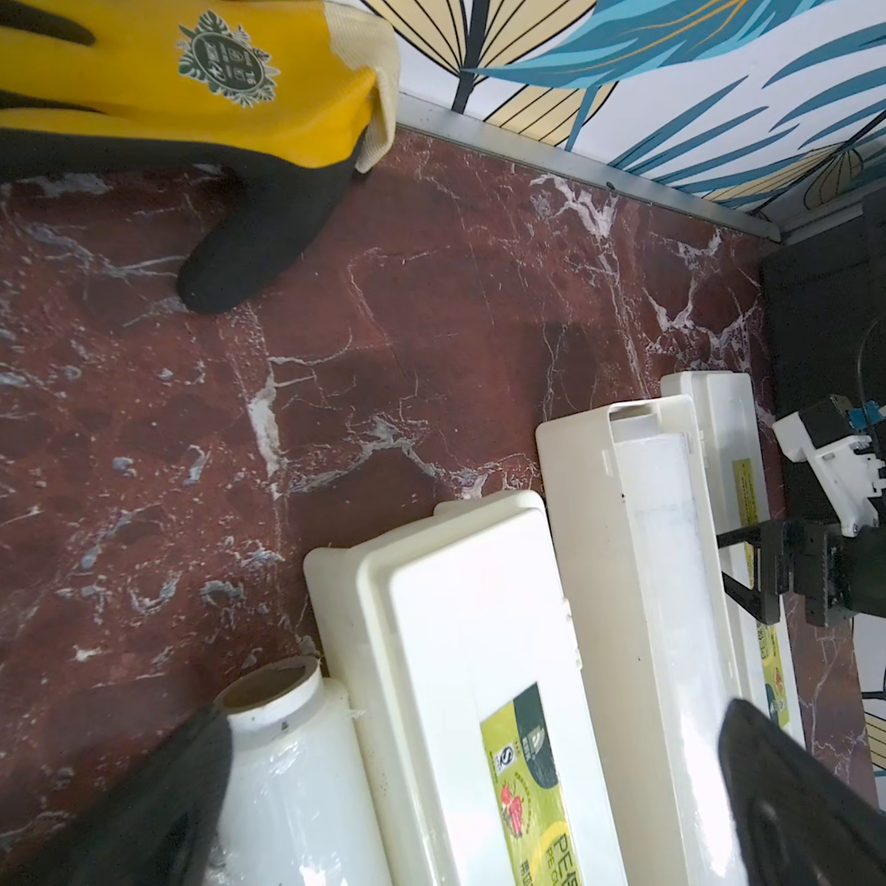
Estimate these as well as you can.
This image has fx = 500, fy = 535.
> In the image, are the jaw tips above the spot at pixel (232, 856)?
Yes.
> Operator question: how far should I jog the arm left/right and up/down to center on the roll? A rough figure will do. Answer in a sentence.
Centering the claw on the roll means moving it 60 millimeters left and 103 millimeters down.
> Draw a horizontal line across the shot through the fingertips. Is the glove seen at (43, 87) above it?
Yes.
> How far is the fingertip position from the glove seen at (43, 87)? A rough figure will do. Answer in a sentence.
The distance from the fingertips to the glove is 244 millimeters.
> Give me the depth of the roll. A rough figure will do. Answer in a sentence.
The roll lies at roughly 172 millimeters from the camera.
